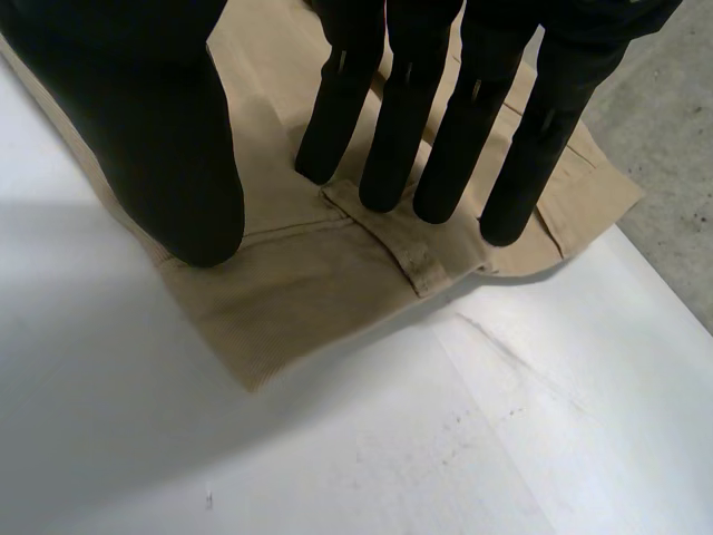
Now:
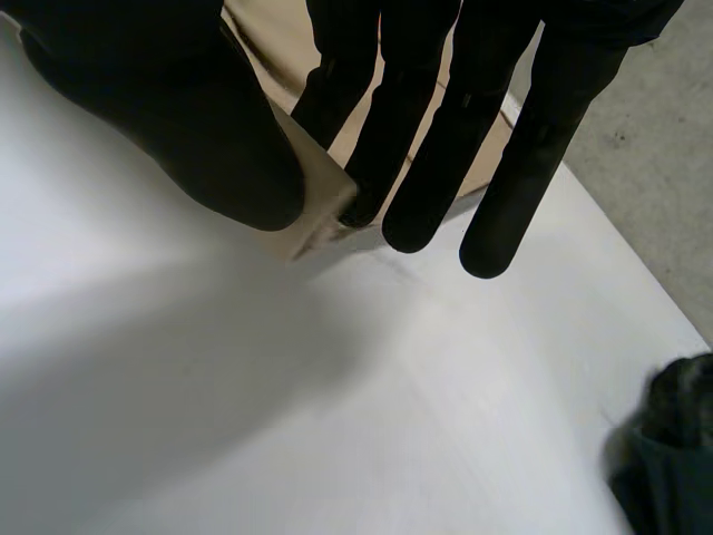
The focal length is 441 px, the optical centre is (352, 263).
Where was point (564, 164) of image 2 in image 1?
[633, 246]
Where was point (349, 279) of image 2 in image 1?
[449, 359]
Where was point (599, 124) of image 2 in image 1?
[675, 204]
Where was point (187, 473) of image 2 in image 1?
out of view
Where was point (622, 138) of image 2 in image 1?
[703, 220]
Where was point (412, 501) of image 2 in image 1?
out of view
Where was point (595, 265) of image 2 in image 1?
[699, 364]
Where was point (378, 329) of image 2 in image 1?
[496, 441]
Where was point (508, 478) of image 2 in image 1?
out of view
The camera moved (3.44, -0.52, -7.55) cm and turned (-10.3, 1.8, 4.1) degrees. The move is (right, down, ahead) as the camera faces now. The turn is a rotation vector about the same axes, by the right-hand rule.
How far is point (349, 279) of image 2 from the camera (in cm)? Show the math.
In image 1: (449, 359)
Lens distortion: small
Without the rotation = (449, 359) rotated by (10.3, -1.8, -4.1) degrees = (436, 272)
Disparity in x = 436 - 349 = 87 px
Pixels from centre = 436 - 352 = 84 px
Depth = (focal length * move right - pixels from centre * move ahead) / disparity = (441 * 3.44 - 84 * (-7.55)) / 87 = (1517.04 - (-634.2)) / 87 = 2151.24 / 87 = 24.7 cm
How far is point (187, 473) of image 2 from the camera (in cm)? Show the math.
In image 1: out of view, so can't triangulate
Depth by eye ≈ 14.8 cm
